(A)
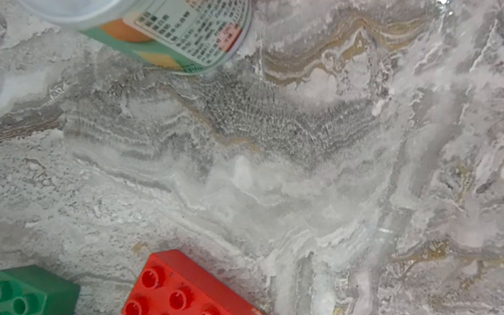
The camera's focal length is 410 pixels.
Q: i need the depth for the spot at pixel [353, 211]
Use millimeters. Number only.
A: 184
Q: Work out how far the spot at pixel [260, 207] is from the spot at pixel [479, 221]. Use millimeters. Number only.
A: 103
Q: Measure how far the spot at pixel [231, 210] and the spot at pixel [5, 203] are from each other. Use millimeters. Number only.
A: 134
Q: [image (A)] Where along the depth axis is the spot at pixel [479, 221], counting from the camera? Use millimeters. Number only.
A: 158
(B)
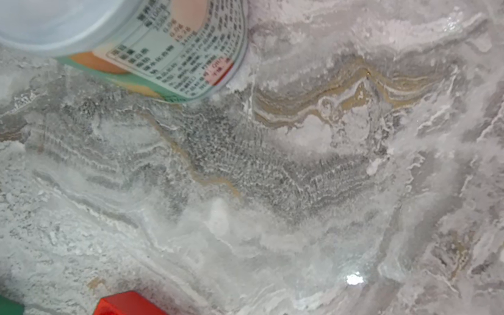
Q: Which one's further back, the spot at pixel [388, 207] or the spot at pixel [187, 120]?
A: spot at pixel [187, 120]
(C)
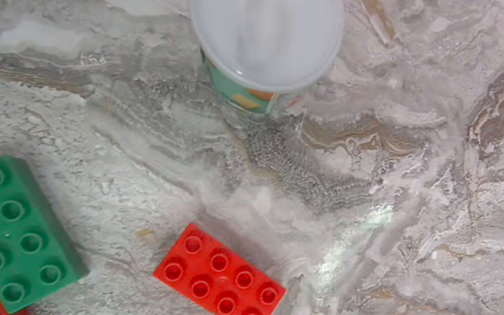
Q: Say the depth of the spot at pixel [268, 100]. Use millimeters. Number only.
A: 222
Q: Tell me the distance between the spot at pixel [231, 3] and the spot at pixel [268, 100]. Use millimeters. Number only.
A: 46
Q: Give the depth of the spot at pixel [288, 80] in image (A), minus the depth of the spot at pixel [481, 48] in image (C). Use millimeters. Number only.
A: -76
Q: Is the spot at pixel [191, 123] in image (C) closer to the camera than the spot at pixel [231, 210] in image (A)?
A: no
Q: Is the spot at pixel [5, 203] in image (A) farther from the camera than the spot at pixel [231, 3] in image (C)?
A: yes
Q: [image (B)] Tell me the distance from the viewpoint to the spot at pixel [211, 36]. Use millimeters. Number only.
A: 171
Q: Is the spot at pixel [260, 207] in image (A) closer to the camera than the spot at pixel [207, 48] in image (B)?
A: no
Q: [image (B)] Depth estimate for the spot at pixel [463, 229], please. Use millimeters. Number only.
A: 148
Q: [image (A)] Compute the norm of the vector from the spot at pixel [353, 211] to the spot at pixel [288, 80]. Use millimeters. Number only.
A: 66
